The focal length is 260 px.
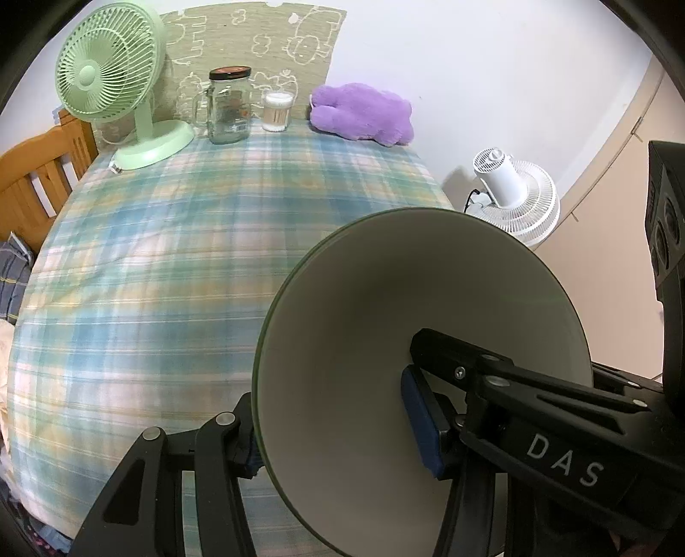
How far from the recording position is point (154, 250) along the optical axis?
0.788ft

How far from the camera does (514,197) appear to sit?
54.0cm

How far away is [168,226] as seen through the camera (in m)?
0.260

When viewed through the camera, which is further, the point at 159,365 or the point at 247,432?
the point at 159,365

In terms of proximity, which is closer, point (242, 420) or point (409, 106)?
point (242, 420)

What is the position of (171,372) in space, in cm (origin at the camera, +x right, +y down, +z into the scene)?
(-15.3, 6.5, 18.9)

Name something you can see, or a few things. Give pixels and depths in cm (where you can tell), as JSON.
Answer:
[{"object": "lidded glass jar", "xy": [229, 107]}, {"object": "green fan", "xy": [111, 86]}, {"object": "small white container", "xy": [277, 112], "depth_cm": 38.7}, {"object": "purple plush toy", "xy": [364, 114], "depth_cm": 41.8}]

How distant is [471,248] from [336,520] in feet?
0.367

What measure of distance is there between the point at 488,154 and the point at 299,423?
2.280ft

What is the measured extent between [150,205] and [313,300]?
1.109 ft

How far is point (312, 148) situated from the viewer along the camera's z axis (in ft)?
1.347

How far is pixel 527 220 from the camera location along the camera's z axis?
0.525 meters

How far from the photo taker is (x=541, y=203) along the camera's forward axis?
1.641ft

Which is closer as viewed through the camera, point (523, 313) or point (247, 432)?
point (247, 432)

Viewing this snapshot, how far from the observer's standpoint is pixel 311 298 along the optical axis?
0.271 feet

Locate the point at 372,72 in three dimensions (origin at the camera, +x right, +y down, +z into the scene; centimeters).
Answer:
(5.7, -47.8, 40.3)

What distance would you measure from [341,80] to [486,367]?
0.589 meters

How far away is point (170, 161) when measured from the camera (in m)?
0.322
